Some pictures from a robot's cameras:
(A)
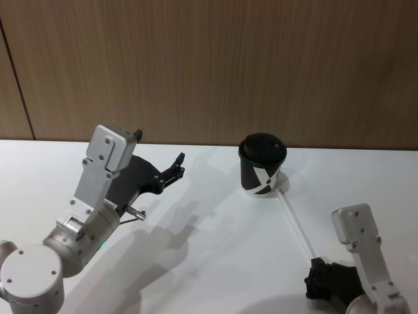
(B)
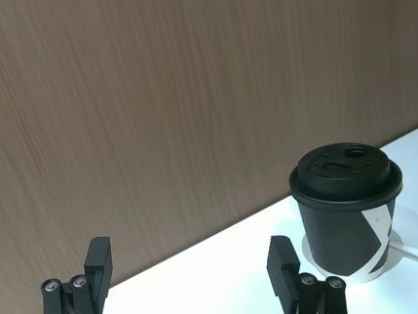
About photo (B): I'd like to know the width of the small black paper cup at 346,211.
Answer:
72 mm.
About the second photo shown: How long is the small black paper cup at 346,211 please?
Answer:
117 mm.
